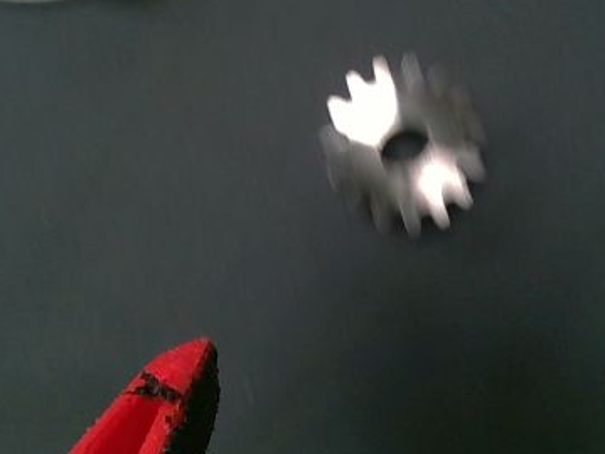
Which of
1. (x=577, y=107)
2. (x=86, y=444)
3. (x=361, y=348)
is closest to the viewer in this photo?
(x=86, y=444)

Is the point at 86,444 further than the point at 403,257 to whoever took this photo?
No

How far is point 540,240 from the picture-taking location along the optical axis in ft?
0.728

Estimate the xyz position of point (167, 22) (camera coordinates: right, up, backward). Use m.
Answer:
(-0.046, 0.070, -0.224)

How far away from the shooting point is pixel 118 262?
23.8 centimetres

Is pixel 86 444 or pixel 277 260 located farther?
pixel 277 260

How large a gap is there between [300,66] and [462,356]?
0.385 ft

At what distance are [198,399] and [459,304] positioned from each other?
0.521 feet

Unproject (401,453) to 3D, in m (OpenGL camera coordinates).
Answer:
(0.036, -0.082, -0.238)

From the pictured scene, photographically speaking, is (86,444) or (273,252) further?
(273,252)

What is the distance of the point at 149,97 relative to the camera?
0.748 ft

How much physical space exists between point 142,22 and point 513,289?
0.159 meters

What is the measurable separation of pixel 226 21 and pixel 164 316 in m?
0.106

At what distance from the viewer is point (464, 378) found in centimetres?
23.2

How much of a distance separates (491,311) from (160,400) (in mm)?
168

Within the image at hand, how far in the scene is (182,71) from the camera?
22.6cm

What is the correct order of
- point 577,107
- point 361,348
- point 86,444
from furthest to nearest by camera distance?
1. point 361,348
2. point 577,107
3. point 86,444

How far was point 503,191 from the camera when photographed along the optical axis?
221mm

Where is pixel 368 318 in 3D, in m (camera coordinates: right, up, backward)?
(0.024, -0.032, -0.233)

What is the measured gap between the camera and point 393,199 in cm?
21.6

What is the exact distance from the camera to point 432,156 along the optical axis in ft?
0.696

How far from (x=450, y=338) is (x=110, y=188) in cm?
13.1

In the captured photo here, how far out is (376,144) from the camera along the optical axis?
0.697ft
